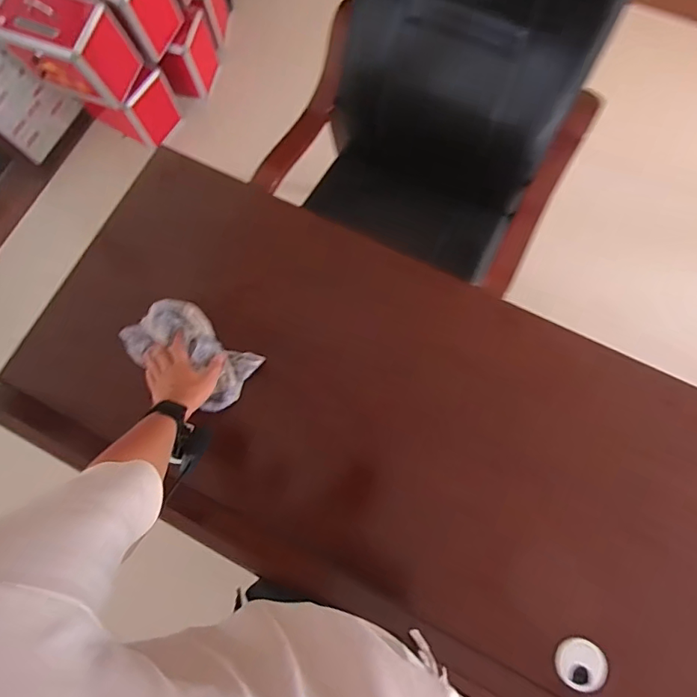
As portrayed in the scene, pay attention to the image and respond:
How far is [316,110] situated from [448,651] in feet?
3.87

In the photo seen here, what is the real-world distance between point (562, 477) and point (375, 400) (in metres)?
0.41

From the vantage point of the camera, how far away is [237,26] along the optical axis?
1.59 metres

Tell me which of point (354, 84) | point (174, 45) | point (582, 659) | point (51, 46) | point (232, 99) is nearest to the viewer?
point (582, 659)

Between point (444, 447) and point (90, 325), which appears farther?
point (444, 447)

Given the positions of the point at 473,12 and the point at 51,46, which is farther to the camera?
the point at 51,46

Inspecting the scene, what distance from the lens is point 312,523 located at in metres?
1.01

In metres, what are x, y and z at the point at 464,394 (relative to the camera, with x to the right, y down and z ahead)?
(0.257, 0.102, 1.042)

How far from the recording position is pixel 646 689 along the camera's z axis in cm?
76.5

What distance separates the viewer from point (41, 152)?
4.481ft

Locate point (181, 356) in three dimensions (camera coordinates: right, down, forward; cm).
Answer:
(-27.7, 1.3, 77.6)

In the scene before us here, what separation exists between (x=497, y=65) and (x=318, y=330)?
1.991ft

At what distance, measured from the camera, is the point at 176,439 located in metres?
0.64

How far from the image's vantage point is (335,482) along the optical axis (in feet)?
3.38

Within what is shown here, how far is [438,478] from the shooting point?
104.5cm

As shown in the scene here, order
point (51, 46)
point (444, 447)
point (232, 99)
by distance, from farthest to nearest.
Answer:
point (232, 99) → point (51, 46) → point (444, 447)

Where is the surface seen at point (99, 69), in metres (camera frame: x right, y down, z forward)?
(-0.646, -0.723, 1.215)

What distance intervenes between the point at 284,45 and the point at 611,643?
1934 millimetres

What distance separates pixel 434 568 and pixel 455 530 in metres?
0.09

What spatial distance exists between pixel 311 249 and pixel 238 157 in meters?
0.98

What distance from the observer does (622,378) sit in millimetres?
891

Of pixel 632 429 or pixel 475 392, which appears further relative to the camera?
pixel 475 392

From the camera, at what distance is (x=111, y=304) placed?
0.88 metres
